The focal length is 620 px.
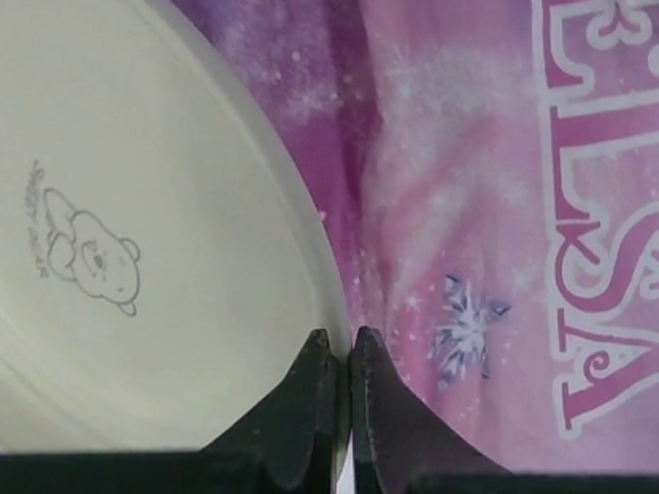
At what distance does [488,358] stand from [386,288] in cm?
6.4

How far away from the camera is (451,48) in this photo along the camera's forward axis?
26.2 cm

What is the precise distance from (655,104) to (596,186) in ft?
0.143

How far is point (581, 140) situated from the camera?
27.5 cm

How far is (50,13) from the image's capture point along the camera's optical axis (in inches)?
5.45

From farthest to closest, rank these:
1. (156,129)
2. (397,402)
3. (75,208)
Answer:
(75,208), (156,129), (397,402)

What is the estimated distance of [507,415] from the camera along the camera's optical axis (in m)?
0.310

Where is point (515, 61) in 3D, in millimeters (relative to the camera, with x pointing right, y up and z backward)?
(79, 79, -265)

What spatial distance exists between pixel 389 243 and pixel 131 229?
144 mm

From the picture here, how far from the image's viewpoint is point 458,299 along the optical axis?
0.956 ft

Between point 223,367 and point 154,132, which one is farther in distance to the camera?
point 223,367

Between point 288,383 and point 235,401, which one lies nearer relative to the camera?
point 288,383

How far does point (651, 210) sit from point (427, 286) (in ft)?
0.364

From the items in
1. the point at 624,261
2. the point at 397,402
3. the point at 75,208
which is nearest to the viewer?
the point at 397,402

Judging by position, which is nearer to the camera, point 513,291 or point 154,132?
point 154,132

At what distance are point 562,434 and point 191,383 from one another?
0.220m

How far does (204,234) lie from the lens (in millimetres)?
151

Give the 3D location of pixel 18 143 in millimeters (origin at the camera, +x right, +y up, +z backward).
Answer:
(-80, 26, -160)

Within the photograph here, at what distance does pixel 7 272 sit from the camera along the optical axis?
0.183 metres

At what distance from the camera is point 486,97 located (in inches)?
10.56

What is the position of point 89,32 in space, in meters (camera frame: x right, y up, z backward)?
(-0.052, 0.047, -0.137)

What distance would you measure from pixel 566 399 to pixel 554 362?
22 millimetres

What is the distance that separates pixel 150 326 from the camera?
172mm
